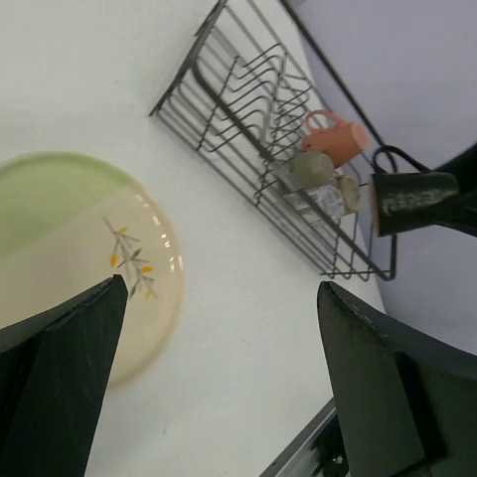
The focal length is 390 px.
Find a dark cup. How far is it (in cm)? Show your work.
Position in the image: (401, 198)
Opposite edges: (414, 173), (416, 228)
Apparent size = √((416 - 414)² + (228 - 173)²) = 55 px
Real size ≈ 5.5 cm
Distance from the camera = focal length × real size / apparent size = 390 × 5.5 / 55 = 39.0 cm
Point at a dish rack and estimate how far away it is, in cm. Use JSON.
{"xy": [238, 98], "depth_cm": 55.2}
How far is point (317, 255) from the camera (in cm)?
62.6
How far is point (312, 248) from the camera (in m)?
0.626
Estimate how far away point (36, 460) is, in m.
0.086
